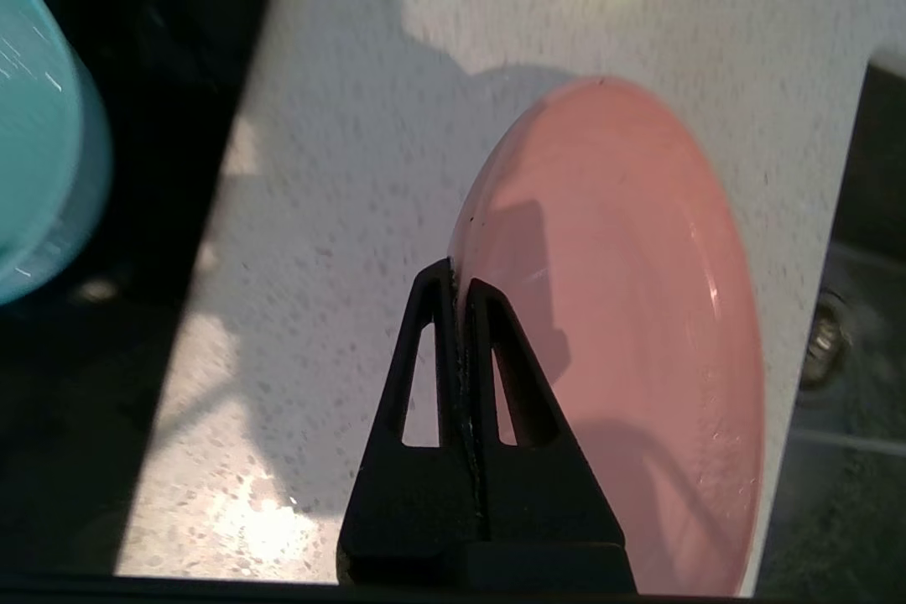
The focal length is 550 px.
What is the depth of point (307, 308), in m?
0.206
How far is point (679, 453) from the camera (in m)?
0.211
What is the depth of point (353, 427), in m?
0.210
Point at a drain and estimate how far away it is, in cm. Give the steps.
Position in the image: (827, 341)
Endpoints: (818, 388), (838, 298)
Size in the image = √((838 - 818)² + (388 - 298)²) = 92 px
Real size ≈ 9.1 cm
Depth = focal length × real size / size in the image = 550 × 9.1 / 92 = 54.4 cm
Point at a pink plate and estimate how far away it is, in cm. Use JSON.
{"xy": [596, 233], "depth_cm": 19.8}
